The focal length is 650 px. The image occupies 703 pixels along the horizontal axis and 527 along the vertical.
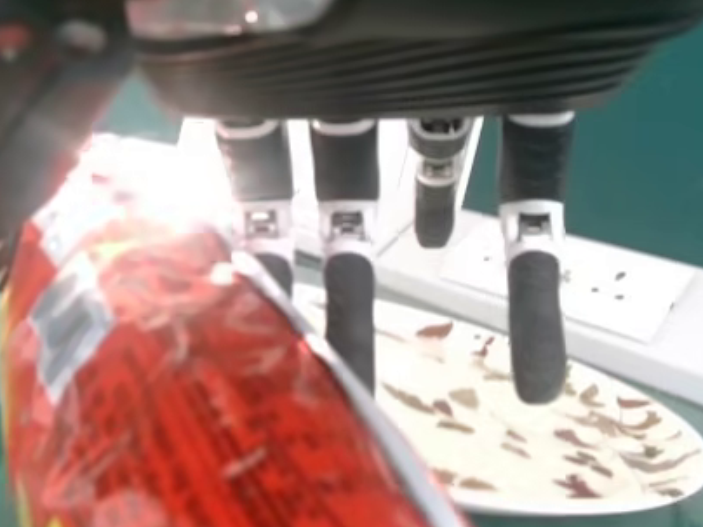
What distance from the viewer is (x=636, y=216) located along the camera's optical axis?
543 mm

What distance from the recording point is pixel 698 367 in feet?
1.38

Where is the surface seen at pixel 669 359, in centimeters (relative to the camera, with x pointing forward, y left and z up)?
(43.6, -22.8, -6.8)

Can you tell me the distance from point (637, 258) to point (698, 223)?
2.36 inches

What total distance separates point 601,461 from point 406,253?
41.6 cm

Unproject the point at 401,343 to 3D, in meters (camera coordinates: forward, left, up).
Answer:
(0.390, -0.030, -0.048)

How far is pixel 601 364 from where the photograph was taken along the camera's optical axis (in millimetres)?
472

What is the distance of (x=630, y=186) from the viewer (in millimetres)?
551

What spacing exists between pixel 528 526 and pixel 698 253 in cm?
39.8

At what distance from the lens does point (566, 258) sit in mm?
553

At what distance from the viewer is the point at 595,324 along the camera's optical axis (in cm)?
48.2

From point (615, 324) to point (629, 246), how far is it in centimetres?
10.3

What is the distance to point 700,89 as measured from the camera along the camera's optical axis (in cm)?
51.4

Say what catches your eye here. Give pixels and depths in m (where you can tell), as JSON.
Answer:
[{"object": "packet", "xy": [223, 480]}, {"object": "plate", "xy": [552, 428], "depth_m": 0.284}]

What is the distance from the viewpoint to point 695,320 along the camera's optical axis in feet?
1.49
